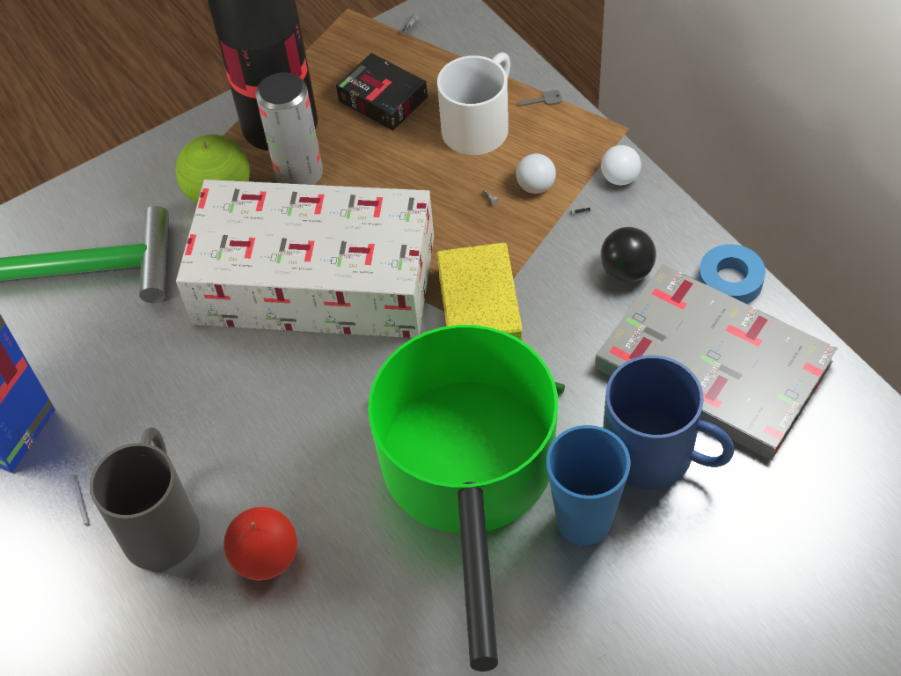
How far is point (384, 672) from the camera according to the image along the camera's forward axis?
1.15 meters

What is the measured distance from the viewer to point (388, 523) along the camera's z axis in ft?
4.03

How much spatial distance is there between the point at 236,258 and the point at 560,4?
1.40 m

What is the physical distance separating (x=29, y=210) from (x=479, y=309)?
528 mm

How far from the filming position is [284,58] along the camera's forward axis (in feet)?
4.57

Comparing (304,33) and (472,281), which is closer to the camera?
(472,281)

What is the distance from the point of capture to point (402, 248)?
1.31 m

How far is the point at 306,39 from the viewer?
250.9cm

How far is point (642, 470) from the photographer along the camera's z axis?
1.21m

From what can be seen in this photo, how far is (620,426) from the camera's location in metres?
1.17

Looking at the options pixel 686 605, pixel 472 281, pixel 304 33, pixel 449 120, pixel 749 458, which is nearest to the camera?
pixel 686 605

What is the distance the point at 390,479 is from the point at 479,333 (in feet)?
0.52

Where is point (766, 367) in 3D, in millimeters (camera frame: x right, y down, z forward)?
(304, 28, 1273)

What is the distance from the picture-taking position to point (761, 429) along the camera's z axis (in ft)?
4.05

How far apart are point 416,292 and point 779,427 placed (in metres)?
0.37

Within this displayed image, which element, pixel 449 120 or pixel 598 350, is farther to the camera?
pixel 449 120

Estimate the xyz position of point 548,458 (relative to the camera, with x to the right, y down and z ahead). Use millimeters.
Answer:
(83, 102, 1129)
